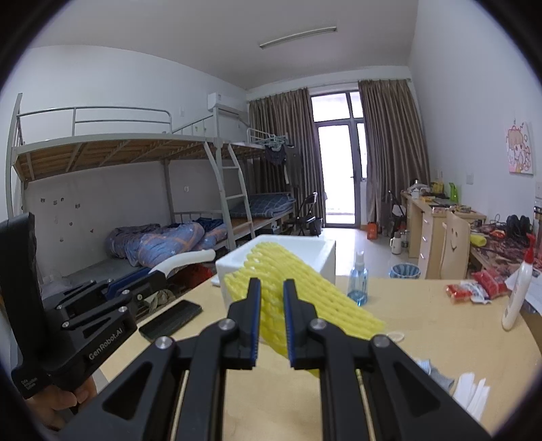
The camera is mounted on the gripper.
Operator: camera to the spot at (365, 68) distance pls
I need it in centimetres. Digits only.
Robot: 263.4
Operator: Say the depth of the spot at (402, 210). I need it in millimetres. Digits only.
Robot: 2534
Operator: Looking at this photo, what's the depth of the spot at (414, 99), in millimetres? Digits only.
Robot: 2398
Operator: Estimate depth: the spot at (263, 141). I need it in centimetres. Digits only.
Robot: 291.7
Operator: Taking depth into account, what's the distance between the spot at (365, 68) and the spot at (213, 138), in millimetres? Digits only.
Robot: 3167
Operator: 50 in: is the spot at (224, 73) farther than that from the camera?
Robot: yes
